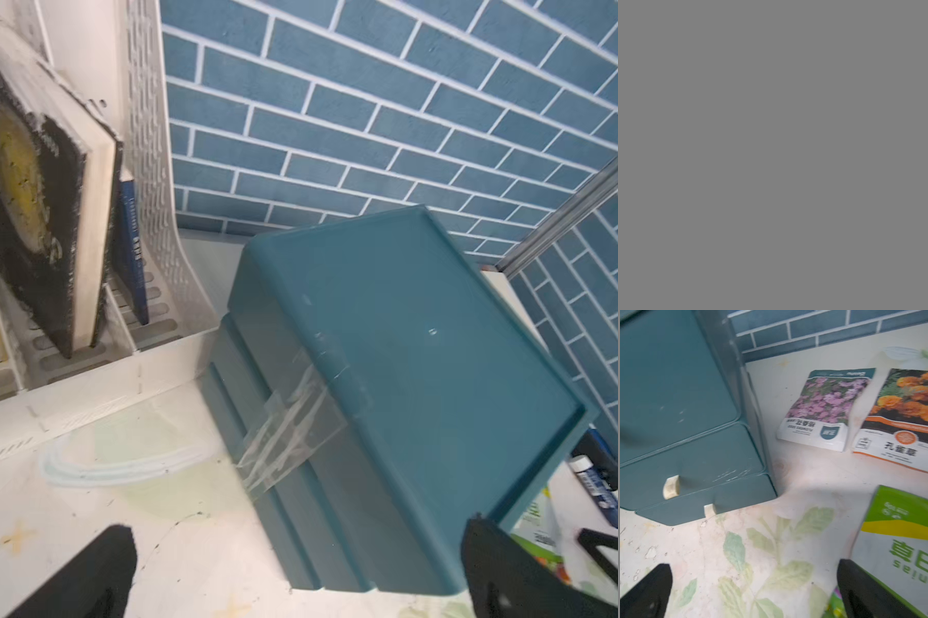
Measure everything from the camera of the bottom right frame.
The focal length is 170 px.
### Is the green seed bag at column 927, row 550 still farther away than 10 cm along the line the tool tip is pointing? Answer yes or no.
No.

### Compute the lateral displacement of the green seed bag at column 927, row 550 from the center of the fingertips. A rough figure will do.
Right: 18 cm.

